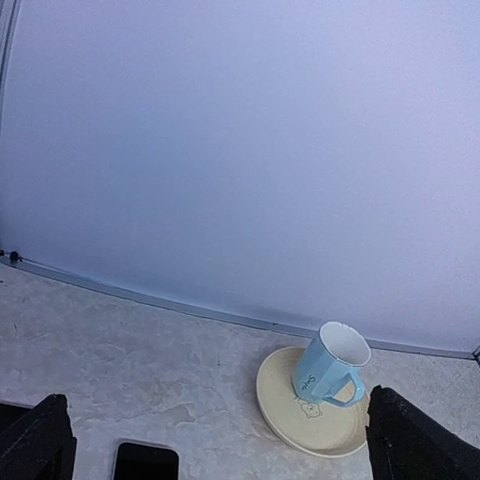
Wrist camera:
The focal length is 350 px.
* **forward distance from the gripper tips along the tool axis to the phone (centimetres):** 12.7
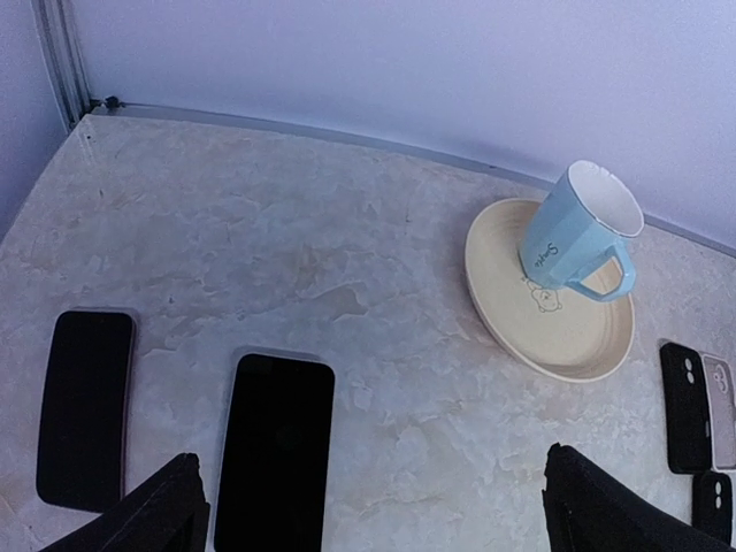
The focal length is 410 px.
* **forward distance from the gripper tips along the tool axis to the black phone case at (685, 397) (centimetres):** 18.7
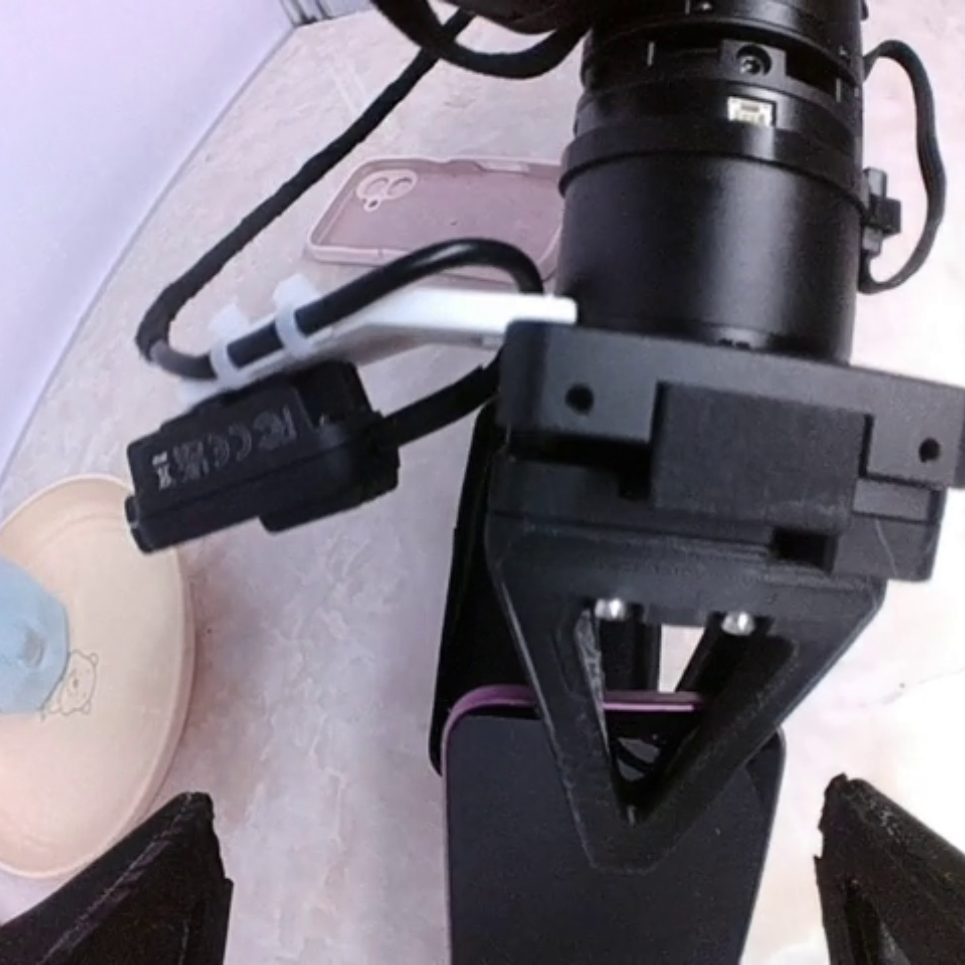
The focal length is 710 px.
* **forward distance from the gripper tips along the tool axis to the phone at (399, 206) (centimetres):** 33.7
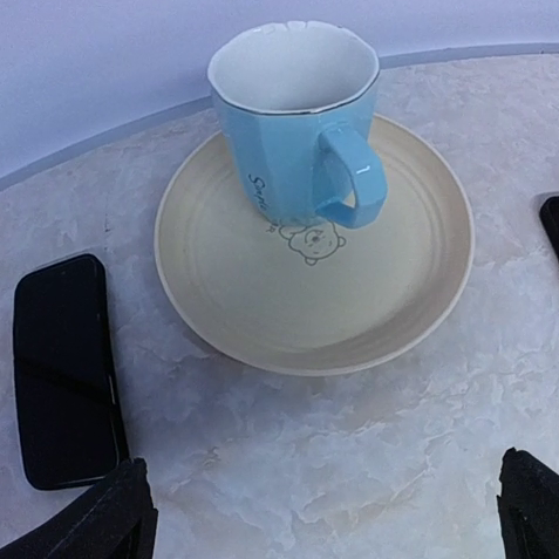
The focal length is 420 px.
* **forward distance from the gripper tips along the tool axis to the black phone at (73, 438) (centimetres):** 7.8
